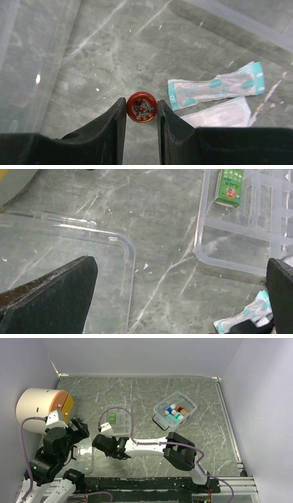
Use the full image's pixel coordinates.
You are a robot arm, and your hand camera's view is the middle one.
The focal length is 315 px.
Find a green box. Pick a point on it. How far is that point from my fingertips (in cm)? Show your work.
Where the fingertips would meet: at (195, 266), depth ≈ 14.9 cm
Green box: at (230, 183), depth ≈ 43.8 cm
Ahead = object depth - fingertip depth = 43.8 - 14.9 = 28.9 cm
Right of the fingertips ≈ 5.2 cm
Down from the fingertips ≈ -7.9 cm
Total distance = sqrt(ahead^2 + right^2 + down^2) = sqrt(28.9^2 + 5.2^2 + (-7.9)^2) = 30.4 cm
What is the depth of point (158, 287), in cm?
38.4
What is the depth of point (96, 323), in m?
0.348
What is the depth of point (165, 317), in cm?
37.6
